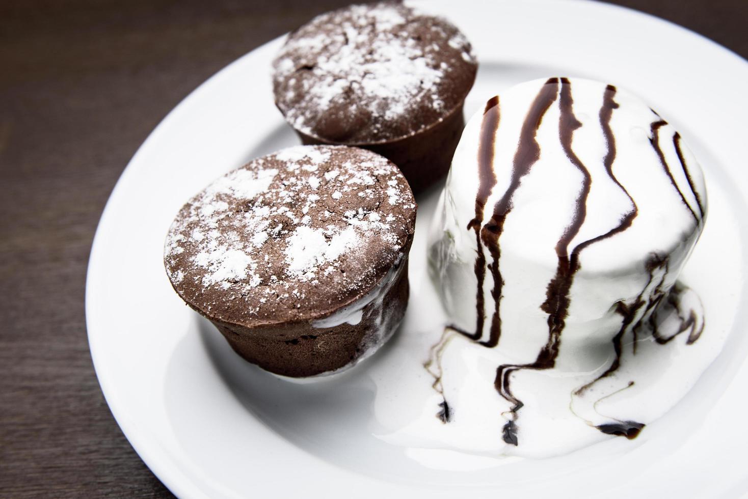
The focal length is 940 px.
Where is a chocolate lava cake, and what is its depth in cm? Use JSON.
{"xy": [298, 257], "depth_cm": 26.8}
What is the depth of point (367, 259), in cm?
26.7
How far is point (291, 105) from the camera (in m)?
0.32
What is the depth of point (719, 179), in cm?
32.3
